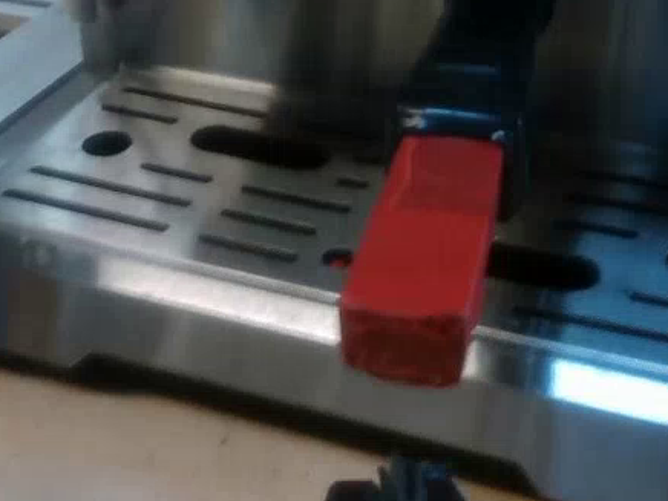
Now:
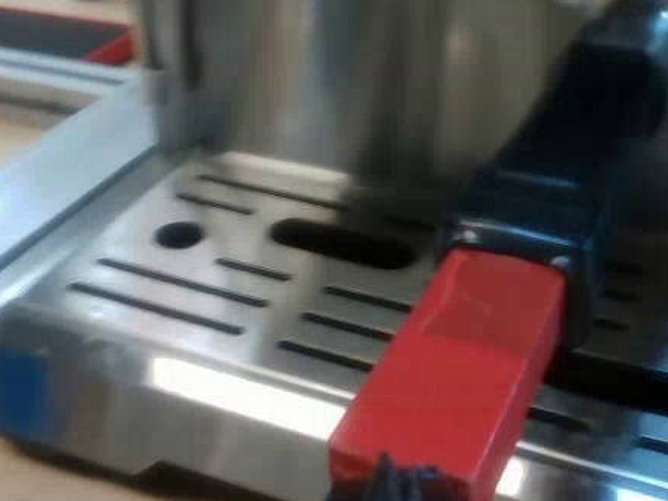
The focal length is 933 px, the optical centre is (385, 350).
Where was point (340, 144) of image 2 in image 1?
[261, 54]
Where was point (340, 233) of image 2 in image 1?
[258, 138]
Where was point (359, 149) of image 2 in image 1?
[278, 58]
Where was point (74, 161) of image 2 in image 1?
[5, 79]
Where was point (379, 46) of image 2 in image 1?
out of view
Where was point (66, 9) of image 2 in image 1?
out of view
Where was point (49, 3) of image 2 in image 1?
out of view
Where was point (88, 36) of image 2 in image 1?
out of view
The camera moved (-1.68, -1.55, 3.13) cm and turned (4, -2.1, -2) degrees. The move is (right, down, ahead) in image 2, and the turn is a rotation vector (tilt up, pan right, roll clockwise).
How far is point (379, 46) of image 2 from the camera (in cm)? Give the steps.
Match in image 1: out of view, so can't triangulate
Depth by eye ≈ 31.9 cm
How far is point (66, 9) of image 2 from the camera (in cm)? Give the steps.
Match in image 1: out of view, so can't triangulate
Depth by eye ≈ 69.0 cm
